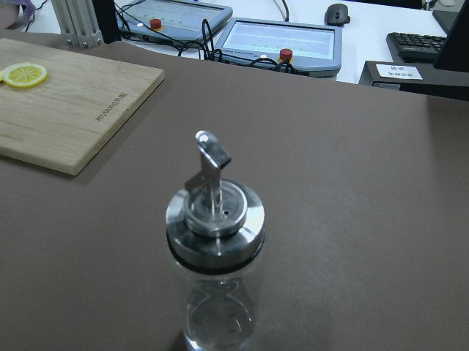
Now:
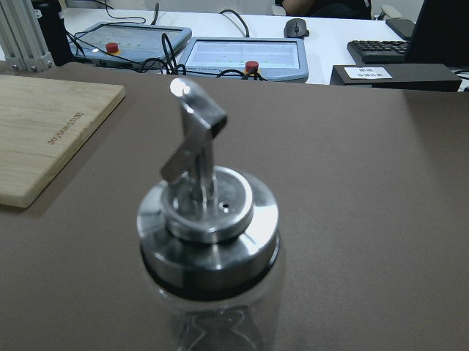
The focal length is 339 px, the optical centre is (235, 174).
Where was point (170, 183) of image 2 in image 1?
[190, 192]
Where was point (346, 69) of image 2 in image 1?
[378, 66]
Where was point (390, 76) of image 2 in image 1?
[421, 77]
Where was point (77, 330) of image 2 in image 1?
[112, 280]
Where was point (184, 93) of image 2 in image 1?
[203, 140]
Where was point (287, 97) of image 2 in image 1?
[313, 93]
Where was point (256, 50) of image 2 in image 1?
[293, 36]
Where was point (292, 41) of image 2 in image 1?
[330, 29]
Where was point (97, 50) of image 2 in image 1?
[142, 24]
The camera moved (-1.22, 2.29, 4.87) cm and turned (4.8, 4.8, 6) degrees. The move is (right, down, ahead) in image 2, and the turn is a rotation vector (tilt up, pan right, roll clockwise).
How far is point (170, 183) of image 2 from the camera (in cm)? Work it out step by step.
In image 1: (190, 192)
Lens distortion: small
Without the rotation = (190, 192) rotated by (-4.8, -4.8, -6) degrees = (164, 227)
Disparity in y = 227 − 183 = 44 px
Pixels from centre = 227 − 174 = 53 px
Depth = (focal length × move down − pixels from centre × move ahead) ÷ disparity = (339 × 2.29 − 53 × 4.87) ÷ 44 = (776.31 − 258.11) ÷ 44 = 518.2 ÷ 44 = 11.8 cm
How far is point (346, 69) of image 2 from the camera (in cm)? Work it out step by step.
In image 1: (378, 66)
Lens distortion: small
Without the rotation = (378, 66) rotated by (-4.8, -4.8, -6) degrees = (333, 87)
Disparity in y = 87 − 69 = 18 px
Pixels from centre = 87 − 174 = -87 px
Depth = (focal length × move down − pixels from centre × move ahead) ÷ disparity = (339 × 2.29 − (-87) × 4.87) ÷ 18 = (776.31 − (-423.69)) ÷ 18 = 1200 ÷ 18 = 66.7 cm
